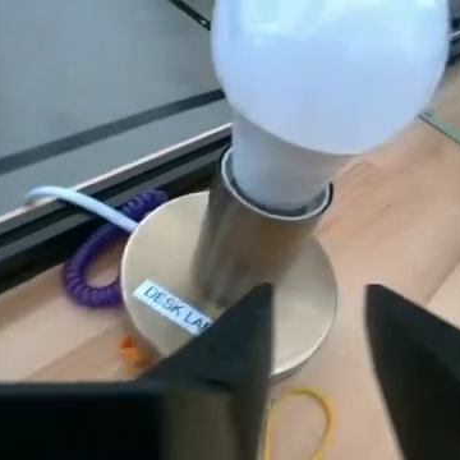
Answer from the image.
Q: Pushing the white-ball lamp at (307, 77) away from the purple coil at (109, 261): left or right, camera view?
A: Right.
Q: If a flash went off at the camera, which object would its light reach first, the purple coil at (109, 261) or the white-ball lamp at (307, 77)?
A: The white-ball lamp.
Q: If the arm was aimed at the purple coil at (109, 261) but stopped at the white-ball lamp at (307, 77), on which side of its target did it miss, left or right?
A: Right.
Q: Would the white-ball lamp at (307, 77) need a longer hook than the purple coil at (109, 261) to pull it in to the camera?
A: No.
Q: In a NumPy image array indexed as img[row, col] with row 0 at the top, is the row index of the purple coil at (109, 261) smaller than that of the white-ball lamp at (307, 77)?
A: No.
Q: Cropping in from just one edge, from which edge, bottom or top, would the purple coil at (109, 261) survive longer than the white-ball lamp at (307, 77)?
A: Top.
